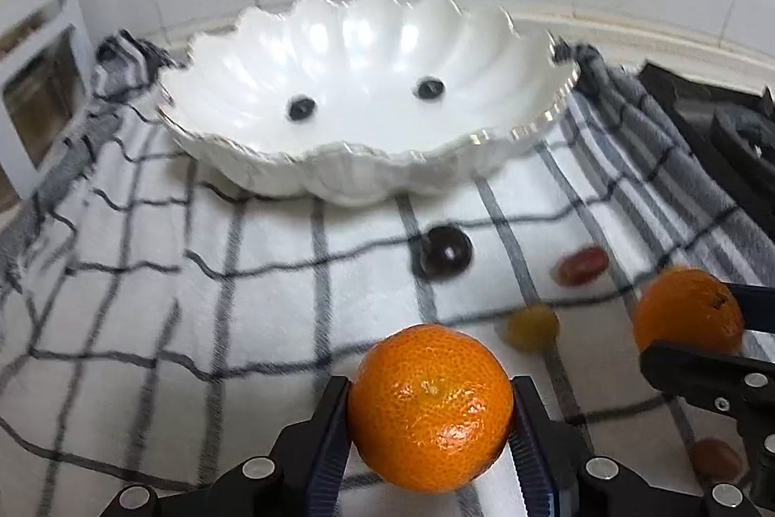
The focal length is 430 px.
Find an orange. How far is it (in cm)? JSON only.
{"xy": [428, 396], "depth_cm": 9.8}
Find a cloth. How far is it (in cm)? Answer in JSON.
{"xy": [153, 317], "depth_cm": 19.7}
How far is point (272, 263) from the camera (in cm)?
22.4
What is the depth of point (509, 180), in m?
0.278
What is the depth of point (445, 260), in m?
0.211
